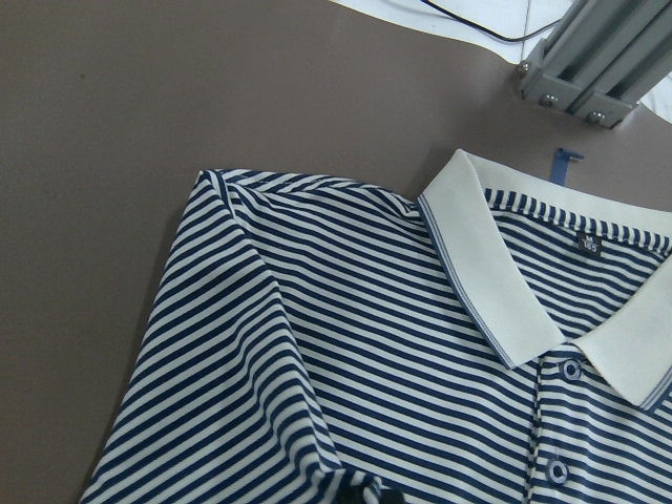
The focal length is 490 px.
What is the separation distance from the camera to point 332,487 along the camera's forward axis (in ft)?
0.603

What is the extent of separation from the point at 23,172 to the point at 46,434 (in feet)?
0.413

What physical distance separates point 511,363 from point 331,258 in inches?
4.08

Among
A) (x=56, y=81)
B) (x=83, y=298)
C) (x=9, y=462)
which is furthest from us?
(x=56, y=81)

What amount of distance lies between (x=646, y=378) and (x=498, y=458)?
9.2cm

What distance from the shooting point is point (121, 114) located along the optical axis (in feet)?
0.858

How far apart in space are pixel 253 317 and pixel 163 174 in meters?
0.093

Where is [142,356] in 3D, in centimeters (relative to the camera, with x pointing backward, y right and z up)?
(-21.5, -8.5, -4.5)

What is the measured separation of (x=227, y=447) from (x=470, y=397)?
11.6cm

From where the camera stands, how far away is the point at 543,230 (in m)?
0.277

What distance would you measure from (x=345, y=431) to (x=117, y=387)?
10.2cm

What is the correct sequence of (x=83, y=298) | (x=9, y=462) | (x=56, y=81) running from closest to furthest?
(x=9, y=462) → (x=83, y=298) → (x=56, y=81)

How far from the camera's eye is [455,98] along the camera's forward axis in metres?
0.307

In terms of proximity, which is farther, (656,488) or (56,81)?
(56,81)

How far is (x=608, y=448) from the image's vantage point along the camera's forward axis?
0.240 meters

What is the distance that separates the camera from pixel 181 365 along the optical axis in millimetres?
215

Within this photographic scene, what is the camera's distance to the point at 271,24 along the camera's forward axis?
0.993 feet

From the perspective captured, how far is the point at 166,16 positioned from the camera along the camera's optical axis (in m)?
0.291

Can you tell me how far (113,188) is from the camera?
24.6cm

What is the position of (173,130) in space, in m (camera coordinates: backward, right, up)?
(-0.264, -0.088, 0.067)

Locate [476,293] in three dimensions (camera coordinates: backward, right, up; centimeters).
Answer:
(-25.2, 7.2, -2.0)

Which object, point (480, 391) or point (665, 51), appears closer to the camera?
point (480, 391)

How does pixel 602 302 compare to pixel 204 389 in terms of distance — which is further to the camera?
pixel 602 302
